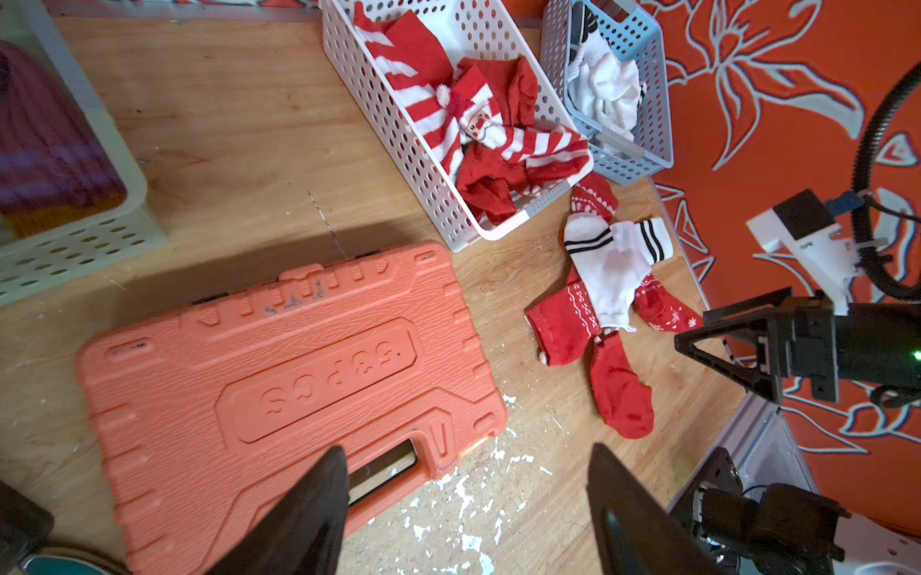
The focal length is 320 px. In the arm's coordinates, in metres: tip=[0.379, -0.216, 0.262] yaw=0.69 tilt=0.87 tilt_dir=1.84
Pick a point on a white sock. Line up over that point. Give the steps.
White sock: at (606, 250)
Spot straight below the gripper: (364, 414)
Error right in the image ~ 0.319 m
Error up in the image ~ 0.190 m
Image right, in the arm's axes = (cos(yaw), sin(yaw)) = (cos(0.69), sin(0.69)) = (0.771, 0.637)
Image up, in the arm's axes = (-sin(yaw), cos(yaw)) = (-0.637, 0.771)
Move = error right * image right + error up * image up = 0.319 * (0.771, 0.637) + 0.190 * (-0.637, 0.771) = (0.125, 0.350) m
Target = tip + move = (0.379, -0.216) + (0.125, 0.350) = (0.504, 0.134) m
Length of the move = sqrt(0.125**2 + 0.350**2) = 0.372 m
Lined up already (within 0.02 m)? 0.372 >= 0.02, so no
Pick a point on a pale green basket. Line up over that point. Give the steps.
Pale green basket: at (107, 228)
Spot straight below the gripper: (364, 414)
Error right in the image ~ -0.173 m
Error up in the image ~ 0.112 m
Image right, in the arm's axes = (cos(yaw), sin(yaw)) = (cos(0.69), sin(0.69)) = (0.771, 0.637)
Image up, in the arm's axes = (-sin(yaw), cos(yaw)) = (-0.637, 0.771)
Move = error right * image right + error up * image up = -0.173 * (0.771, 0.637) + 0.112 * (-0.637, 0.771) = (-0.205, -0.024) m
Target = tip + move = (0.379, -0.216) + (-0.205, -0.024) = (0.174, -0.240) m
Length of the move = sqrt((-0.205)**2 + (-0.024)**2) = 0.206 m
Lined up already (within 0.02 m)? 0.206 >= 0.02, so no
